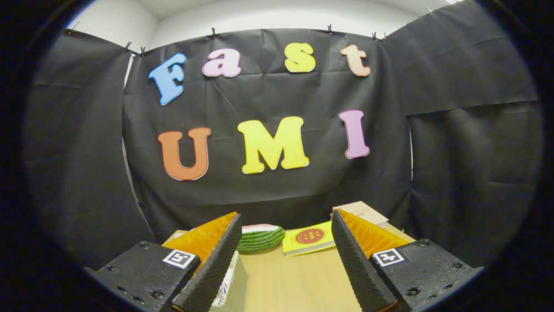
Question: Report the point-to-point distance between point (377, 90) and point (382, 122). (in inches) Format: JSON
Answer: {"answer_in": 10}

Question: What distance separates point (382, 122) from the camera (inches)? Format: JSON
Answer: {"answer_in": 41}

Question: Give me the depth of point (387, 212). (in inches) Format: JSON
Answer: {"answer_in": 41}

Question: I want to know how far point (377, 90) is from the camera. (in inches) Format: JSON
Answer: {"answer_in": 41}

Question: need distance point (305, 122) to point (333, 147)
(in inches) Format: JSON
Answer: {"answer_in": 9}

